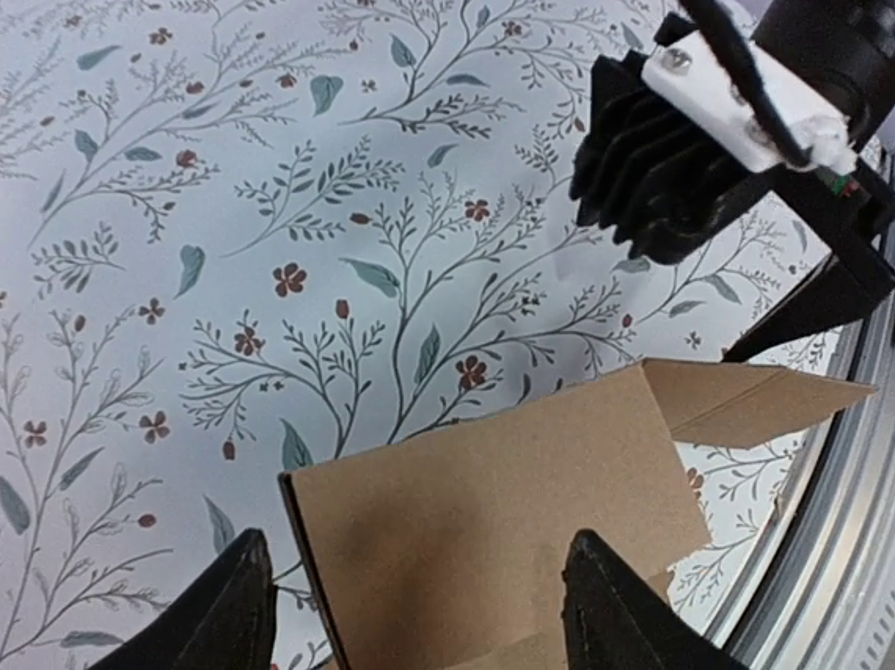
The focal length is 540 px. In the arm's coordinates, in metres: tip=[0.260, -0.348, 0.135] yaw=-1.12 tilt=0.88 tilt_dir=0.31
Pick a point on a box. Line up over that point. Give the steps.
Box: at (434, 537)
Going straight down, the gripper lands at: (401, 553)
Error right in the picture ~ 0.008 m
Error up in the picture ~ 0.004 m
Picture right, in the arm's axes = (cos(yaw), sin(yaw)) = (cos(-1.12), sin(-1.12)) = (0.436, -0.900)
Picture up, in the arm's axes = (-sin(yaw), cos(yaw)) = (0.900, 0.436)
Move = error right * picture right + error up * picture up = 0.008 * (0.436, -0.900) + 0.004 * (0.900, 0.436) = (0.007, -0.005) m
New position = tip + move = (0.260, -0.348) + (0.007, -0.005) = (0.267, -0.353) m
Length of the move = sqrt(0.007**2 + (-0.005)**2) = 0.009 m
Lined up to begin with (within 0.02 m)? 0.009 < 0.02, so yes
